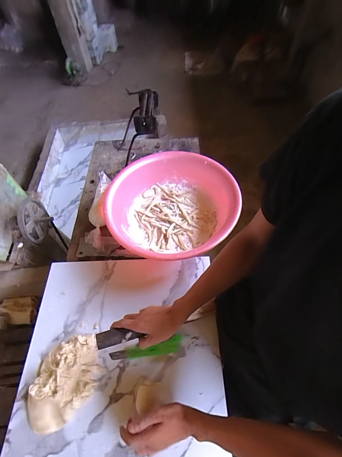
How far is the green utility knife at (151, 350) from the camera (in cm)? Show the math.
Opposite edges: (111, 359), (182, 339)
Physical size parallel to the image plane ≈ 18.7 cm
Apparent size = √((182 - 111)² + (359 - 339)²) = 74 px
Focal length ≈ 230 px
Distance from the camera = focal length · physical size / apparent size = 230 · 18.7 / 74 = 58.1 cm
